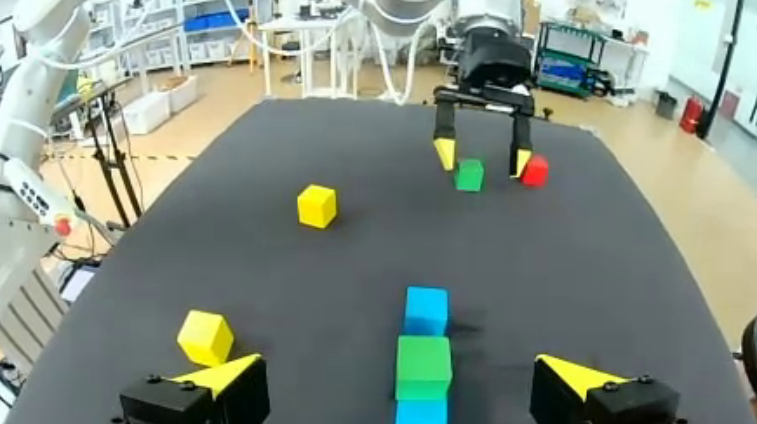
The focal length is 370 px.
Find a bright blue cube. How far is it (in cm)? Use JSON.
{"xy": [427, 304], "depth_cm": 26.8}
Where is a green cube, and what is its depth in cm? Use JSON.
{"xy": [423, 374], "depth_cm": 19.1}
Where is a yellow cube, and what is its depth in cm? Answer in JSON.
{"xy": [206, 336], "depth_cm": 22.4}
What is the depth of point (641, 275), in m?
0.35
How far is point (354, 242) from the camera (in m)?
0.36
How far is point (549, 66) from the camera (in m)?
3.52
